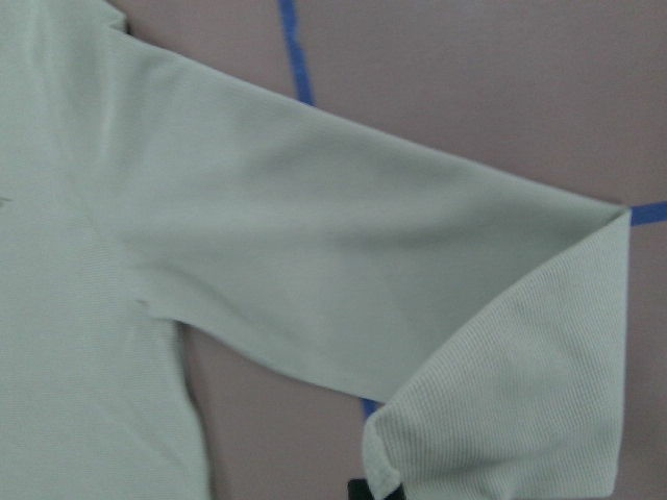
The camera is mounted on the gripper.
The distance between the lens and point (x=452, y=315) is 28 cm.
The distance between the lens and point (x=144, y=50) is 31 cm.
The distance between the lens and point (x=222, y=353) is 32 cm.
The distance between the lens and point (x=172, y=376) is 33 cm.
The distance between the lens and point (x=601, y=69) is 24 cm.
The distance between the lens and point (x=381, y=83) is 27 cm.
